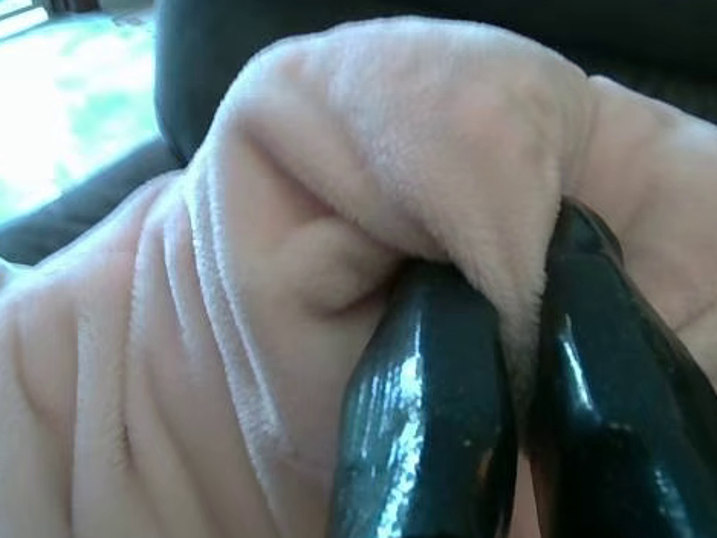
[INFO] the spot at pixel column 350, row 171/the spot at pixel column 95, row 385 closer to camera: the spot at pixel column 350, row 171
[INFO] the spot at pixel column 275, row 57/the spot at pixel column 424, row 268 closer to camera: the spot at pixel column 424, row 268
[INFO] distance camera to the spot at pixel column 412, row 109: 7.6 cm
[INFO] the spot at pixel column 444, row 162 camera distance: 7.0 cm
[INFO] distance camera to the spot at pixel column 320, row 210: 8.2 cm
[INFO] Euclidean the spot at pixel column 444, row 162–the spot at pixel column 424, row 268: 1.3 cm
